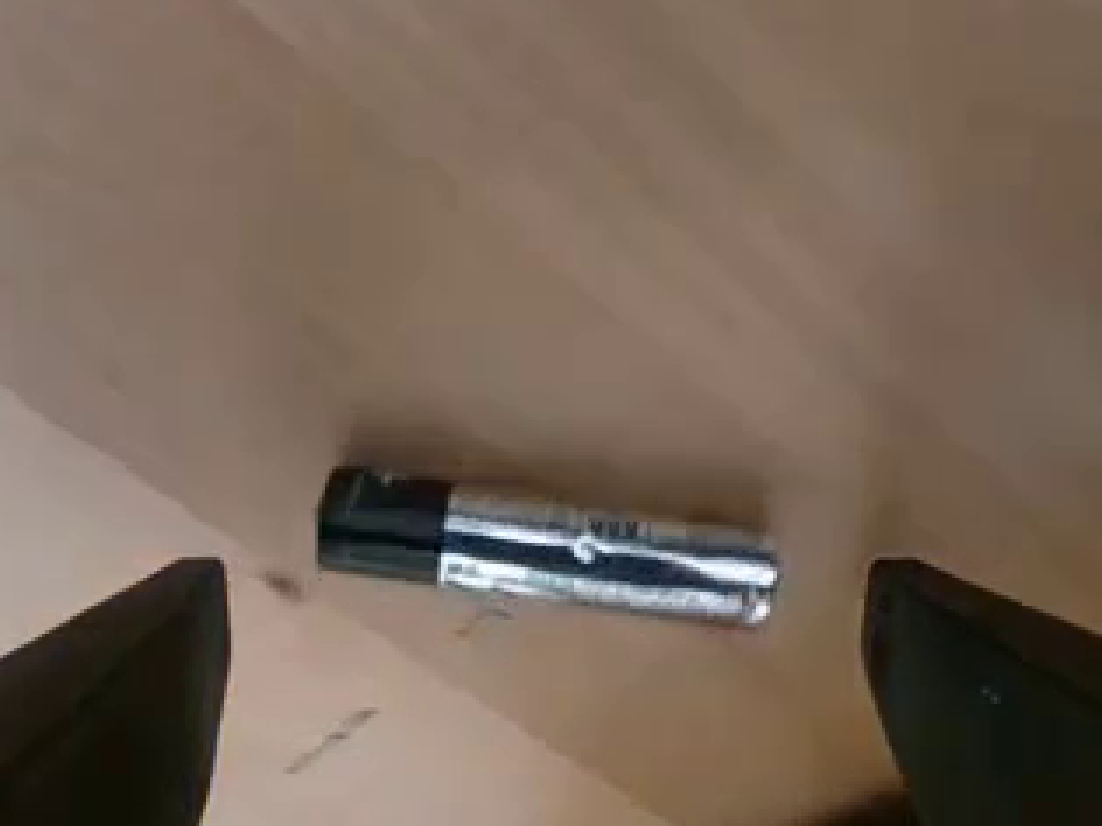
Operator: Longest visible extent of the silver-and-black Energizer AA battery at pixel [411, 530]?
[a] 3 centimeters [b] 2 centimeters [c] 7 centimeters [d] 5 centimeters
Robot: d
